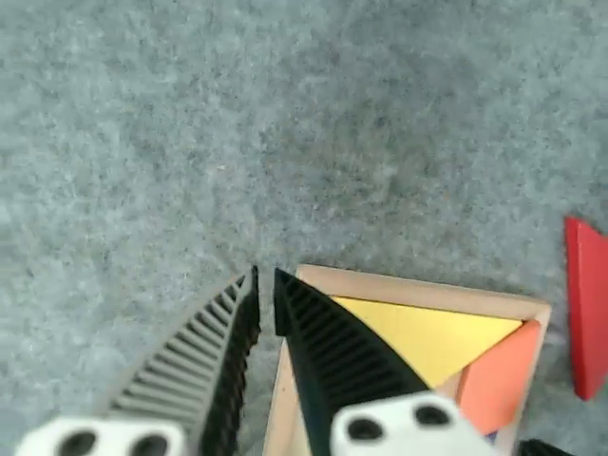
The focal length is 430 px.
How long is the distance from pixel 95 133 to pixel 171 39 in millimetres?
41

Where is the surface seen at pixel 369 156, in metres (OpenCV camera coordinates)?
(0.027, -0.026, 0.158)

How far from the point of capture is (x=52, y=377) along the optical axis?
172mm

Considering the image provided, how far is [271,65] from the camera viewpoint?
0.144 metres

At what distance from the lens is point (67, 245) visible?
0.157 metres

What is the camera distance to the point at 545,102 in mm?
155

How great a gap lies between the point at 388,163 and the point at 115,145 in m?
0.097

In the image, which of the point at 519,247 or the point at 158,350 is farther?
the point at 519,247

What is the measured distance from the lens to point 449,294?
0.175 metres

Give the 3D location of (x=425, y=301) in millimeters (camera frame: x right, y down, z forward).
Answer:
(52, 30, 174)

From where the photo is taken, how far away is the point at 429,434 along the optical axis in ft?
0.231

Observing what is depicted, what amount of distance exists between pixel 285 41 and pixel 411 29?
0.138 feet

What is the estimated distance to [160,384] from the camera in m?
0.085

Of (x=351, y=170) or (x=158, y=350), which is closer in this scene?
(x=158, y=350)

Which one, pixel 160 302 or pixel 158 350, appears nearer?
pixel 158 350

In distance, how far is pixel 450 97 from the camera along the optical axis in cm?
15.3

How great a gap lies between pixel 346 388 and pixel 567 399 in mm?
168

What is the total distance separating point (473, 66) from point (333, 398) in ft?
0.402

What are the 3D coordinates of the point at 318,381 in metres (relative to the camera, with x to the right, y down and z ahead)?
(0.005, 0.032, 0.088)

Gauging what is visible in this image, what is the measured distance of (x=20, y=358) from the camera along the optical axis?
0.169 m

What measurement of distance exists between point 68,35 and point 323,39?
0.269 feet
